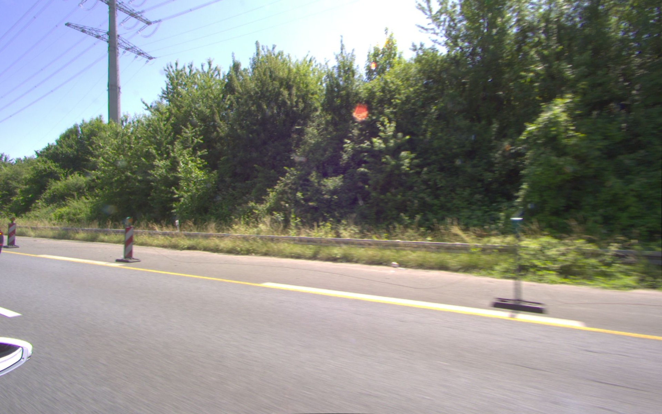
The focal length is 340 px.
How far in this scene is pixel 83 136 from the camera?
4227cm

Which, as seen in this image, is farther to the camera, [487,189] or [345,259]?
[487,189]

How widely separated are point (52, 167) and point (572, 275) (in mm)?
47576

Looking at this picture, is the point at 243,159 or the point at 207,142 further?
the point at 207,142

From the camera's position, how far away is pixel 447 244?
409 inches

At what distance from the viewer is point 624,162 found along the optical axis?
11.2 metres

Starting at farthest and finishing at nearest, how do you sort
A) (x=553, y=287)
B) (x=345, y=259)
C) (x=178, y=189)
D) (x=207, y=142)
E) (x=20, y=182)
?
(x=20, y=182) → (x=207, y=142) → (x=178, y=189) → (x=345, y=259) → (x=553, y=287)

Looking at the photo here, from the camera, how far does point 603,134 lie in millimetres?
11222

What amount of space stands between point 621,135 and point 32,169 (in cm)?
5636

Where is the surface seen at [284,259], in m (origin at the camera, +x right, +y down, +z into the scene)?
(-1.68, 1.63, 12.26)

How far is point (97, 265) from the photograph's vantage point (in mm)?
10583

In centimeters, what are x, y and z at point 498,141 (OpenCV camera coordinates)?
(763, -316, 1551)

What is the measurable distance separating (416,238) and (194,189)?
45.4ft

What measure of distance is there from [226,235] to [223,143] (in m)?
12.8

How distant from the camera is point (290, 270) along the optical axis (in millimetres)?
9836

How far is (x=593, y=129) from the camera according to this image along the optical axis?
11.8m

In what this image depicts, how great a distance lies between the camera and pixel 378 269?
10080 millimetres

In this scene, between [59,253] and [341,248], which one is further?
[59,253]

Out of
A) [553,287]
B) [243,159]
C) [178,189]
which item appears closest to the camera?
[553,287]

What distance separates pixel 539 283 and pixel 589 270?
4.78 feet

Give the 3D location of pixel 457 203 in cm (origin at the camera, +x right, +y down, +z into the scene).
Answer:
(506, -37, 1357)

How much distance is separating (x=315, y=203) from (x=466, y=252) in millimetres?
8108

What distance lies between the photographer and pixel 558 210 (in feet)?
38.6
